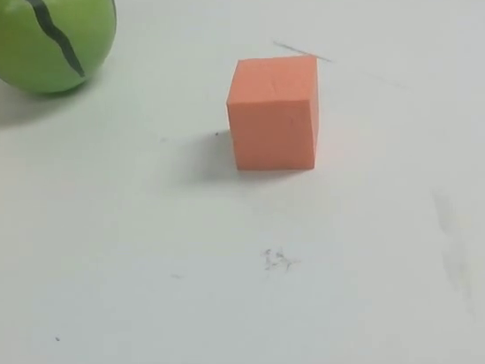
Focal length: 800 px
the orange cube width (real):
4 cm
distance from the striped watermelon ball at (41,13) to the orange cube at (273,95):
12 cm
